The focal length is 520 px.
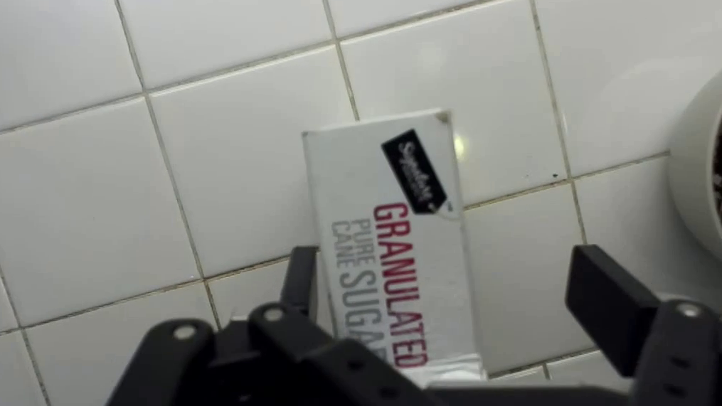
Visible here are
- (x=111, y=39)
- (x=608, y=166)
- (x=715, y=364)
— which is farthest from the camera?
(x=608, y=166)

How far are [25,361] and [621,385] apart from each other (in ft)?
1.16

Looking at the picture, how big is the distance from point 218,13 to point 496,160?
177mm

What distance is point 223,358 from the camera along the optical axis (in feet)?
0.36

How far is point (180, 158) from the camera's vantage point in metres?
0.29

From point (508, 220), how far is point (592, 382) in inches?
4.47

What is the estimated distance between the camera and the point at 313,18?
0.954 feet

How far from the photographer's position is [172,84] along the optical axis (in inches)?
11.39

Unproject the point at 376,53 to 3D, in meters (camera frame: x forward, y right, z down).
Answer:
(0.294, 0.009, -0.084)

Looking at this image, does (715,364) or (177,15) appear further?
(177,15)

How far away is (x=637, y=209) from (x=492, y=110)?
0.10m

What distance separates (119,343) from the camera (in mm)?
300

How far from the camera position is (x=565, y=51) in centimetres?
30.0

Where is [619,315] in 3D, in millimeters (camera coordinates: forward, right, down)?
(134, 65, 29)

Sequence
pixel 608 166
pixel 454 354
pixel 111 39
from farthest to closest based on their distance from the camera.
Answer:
pixel 608 166
pixel 111 39
pixel 454 354

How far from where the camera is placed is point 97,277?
11.67 inches

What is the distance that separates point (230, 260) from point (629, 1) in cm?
27.1

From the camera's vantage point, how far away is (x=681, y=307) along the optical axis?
0.397ft

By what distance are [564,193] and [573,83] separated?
0.207 ft

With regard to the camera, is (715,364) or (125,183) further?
(125,183)

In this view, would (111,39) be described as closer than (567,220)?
Yes

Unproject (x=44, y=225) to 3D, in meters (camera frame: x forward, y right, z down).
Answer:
(0.292, -0.180, 0.013)

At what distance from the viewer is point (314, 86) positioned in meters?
0.29
